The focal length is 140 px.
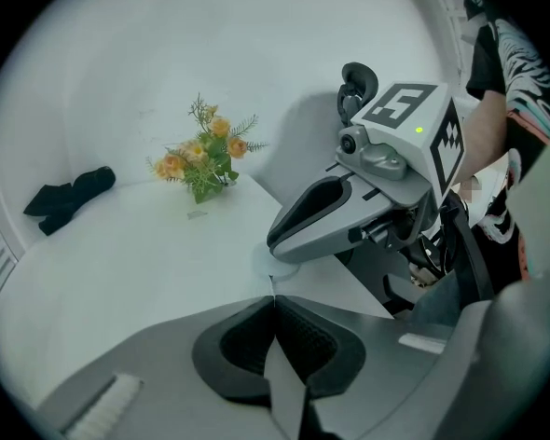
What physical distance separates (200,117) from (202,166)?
10.3 centimetres

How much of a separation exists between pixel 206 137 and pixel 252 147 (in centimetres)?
9.5

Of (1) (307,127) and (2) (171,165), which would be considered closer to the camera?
(2) (171,165)

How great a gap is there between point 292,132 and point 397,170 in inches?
19.69

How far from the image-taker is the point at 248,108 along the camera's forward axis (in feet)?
1.246

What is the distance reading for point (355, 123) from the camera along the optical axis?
97mm

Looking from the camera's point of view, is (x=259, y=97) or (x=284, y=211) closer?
(x=284, y=211)

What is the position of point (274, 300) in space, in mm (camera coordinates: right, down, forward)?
(0, 65, 103)

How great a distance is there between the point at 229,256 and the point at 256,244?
3.7 cm

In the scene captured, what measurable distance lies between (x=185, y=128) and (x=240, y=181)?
23.5cm

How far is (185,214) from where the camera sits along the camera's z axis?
212mm

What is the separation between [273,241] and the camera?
0.130 m

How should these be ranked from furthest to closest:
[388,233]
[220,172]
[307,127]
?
[307,127], [220,172], [388,233]

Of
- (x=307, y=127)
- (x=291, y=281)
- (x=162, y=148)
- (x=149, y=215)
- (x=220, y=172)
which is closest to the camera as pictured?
(x=291, y=281)

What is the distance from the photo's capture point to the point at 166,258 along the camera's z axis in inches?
5.20

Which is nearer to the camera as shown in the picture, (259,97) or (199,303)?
(199,303)

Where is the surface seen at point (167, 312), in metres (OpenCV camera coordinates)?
(-0.089, 0.075, 0.085)

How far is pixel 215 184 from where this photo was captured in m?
0.276

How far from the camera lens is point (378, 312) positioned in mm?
105

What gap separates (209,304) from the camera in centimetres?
10.1

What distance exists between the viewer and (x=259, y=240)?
0.181 m

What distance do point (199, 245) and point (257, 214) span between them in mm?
108

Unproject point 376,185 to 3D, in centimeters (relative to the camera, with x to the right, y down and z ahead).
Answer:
(7.1, -2.5, 8.5)
